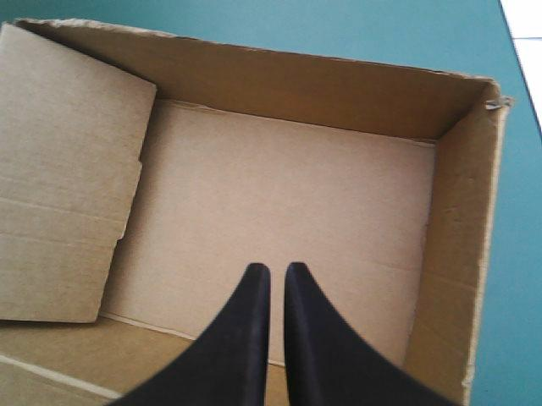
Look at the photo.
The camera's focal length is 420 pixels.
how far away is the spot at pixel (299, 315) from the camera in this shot 8.9 cm.
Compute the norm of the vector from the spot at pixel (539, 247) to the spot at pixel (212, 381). 29.4 cm.
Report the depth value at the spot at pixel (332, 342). 7.9 cm.
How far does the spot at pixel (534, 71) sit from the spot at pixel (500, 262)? 14.6 cm.
